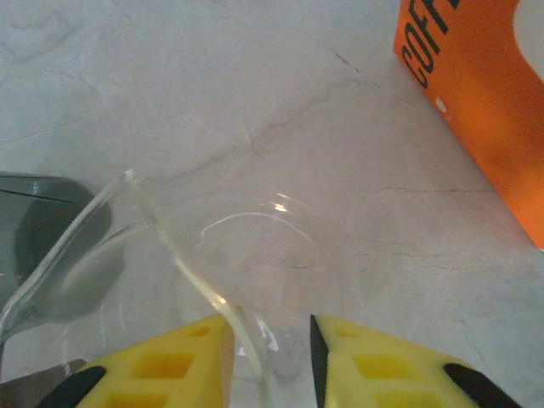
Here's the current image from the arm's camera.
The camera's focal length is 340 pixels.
The spot at 497,74 sits 9.5 cm from the camera.
Along the camera's viewing axis, the spot at 535,184 is 10.9 cm out.
Between the spot at 475,246 and the spot at 179,296, the one that lies farther from the camera is the spot at 179,296.
The distance between the lens and the spot at 268,48 is 19.1 cm.
The camera's distance to the spot at 152,303 comes out to 20.1 cm.
Seen from the camera, the spot at 346,303 lies at a depth of 16.8 cm.
